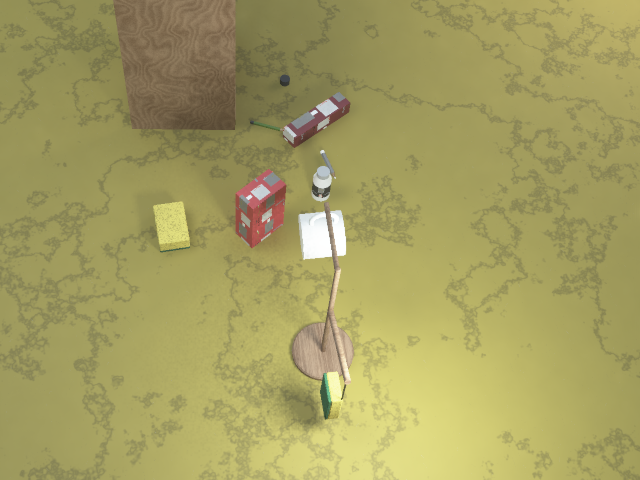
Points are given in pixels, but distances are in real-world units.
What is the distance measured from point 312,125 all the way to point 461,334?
2.065 ft

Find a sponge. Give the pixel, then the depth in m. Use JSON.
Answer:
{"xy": [331, 395], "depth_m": 1.865}

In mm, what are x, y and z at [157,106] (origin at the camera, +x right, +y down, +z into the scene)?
(-385, -317, 2298)

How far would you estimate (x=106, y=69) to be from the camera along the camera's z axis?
2457 mm

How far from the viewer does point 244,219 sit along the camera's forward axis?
7.037ft

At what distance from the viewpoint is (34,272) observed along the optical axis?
2.145 meters

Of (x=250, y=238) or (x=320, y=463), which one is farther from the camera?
(x=250, y=238)

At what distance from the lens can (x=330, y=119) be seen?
2.399 metres

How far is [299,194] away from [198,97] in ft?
1.079

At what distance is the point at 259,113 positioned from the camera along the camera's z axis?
242.1 cm

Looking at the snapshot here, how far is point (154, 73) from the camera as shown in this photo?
2197 mm

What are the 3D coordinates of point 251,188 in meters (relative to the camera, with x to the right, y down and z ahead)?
(-0.149, -0.112, 2.103)

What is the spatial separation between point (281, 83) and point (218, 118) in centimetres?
21.7

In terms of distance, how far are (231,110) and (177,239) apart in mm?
361

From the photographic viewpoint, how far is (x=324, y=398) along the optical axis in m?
1.909

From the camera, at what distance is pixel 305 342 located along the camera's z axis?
2.091 meters

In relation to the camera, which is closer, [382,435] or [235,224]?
[382,435]

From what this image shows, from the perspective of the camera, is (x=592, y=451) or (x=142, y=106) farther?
(x=142, y=106)
